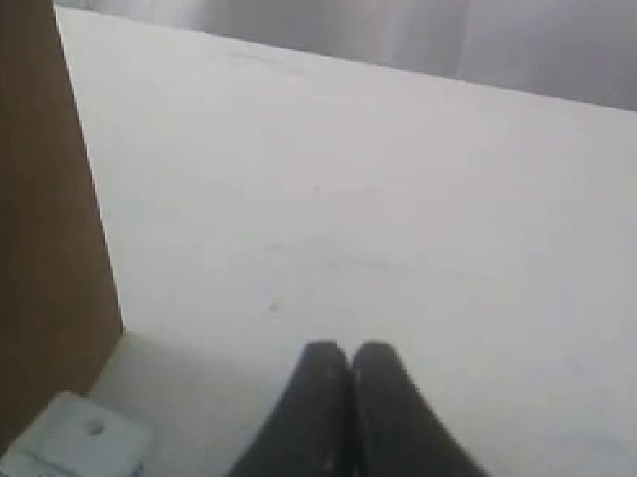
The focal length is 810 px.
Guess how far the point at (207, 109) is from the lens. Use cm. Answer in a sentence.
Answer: Seen from the camera, the point at (207, 109) lies at a depth of 65.5cm.
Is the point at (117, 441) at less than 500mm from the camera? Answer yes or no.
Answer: Yes
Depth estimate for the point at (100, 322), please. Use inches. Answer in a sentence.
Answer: The camera sees the point at (100, 322) at a depth of 17.4in.
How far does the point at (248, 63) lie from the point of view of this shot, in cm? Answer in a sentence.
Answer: The point at (248, 63) sits 71.5cm from the camera.
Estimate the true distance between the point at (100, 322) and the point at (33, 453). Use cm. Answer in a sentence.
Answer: The distance separating the point at (100, 322) and the point at (33, 453) is roughly 15.0cm.
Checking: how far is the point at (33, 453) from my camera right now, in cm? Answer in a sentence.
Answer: The estimated depth of the point at (33, 453) from the camera is 29.6cm.
